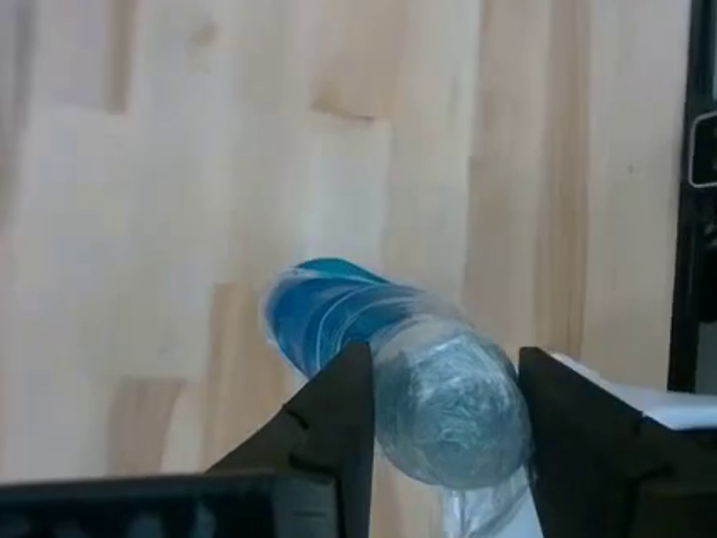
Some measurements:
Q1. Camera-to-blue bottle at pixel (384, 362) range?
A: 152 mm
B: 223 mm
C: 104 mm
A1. C

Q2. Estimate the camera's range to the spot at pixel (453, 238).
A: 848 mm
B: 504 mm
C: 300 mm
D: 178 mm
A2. C

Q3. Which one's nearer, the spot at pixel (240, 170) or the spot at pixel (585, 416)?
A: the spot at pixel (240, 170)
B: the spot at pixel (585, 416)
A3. B

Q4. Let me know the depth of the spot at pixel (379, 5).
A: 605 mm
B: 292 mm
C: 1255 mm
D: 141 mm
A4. B

